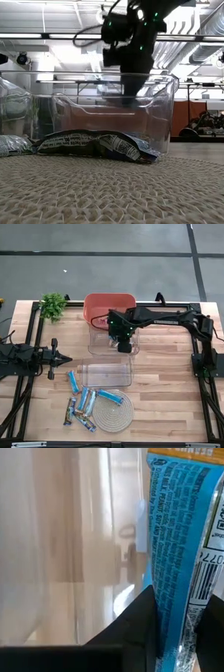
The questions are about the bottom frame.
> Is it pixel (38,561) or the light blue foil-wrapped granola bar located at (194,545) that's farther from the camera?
pixel (38,561)
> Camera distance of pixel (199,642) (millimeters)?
82 millimeters
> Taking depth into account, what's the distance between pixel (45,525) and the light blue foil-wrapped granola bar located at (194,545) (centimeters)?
16.4 centimeters
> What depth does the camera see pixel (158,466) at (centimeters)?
7.4 centimeters
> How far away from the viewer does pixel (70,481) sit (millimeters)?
206 millimeters
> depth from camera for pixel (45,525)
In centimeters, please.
21.3 centimeters
